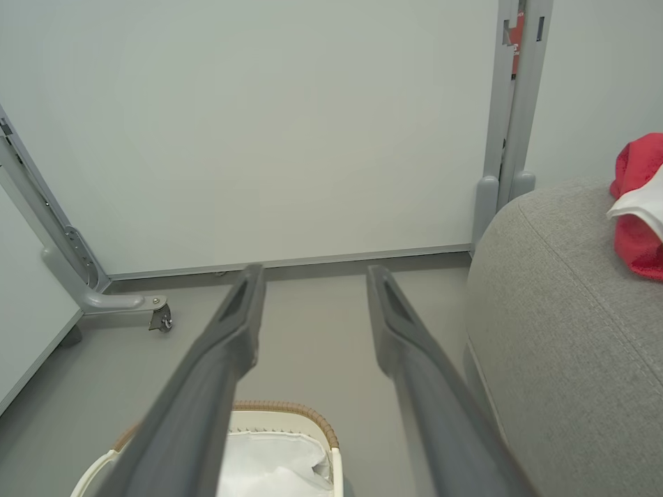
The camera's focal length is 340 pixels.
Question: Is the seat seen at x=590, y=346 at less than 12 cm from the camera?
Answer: no

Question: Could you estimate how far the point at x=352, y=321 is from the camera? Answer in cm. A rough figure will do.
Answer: 74 cm

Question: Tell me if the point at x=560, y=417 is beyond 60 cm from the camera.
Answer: no

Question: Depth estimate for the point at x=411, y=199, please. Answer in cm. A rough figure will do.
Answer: 73 cm

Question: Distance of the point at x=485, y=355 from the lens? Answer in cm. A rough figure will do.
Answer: 45 cm

